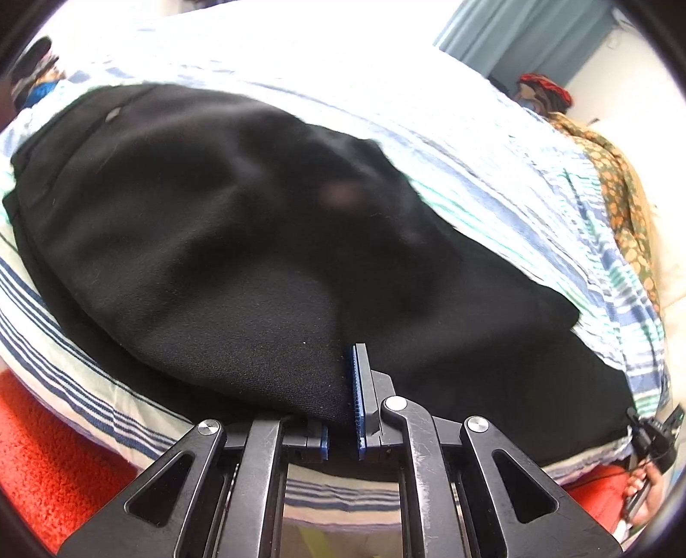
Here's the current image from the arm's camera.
closest to cam between the striped bed at (493, 180) and the black pants at (239, 240)?
the black pants
For this image, determine the depth of the point at (159, 170).
approximately 11 cm
Tell me the distance from the viewpoint to the point at (368, 120).
approximately 30 cm
what is distance of the point at (251, 77) to the camera
approximately 27 cm
The point at (540, 185) vs the point at (463, 82), which is nearer the lens?
the point at (540, 185)
I need to know: is the point at (273, 316) over 7 cm from the camera? (Y/N)
Y
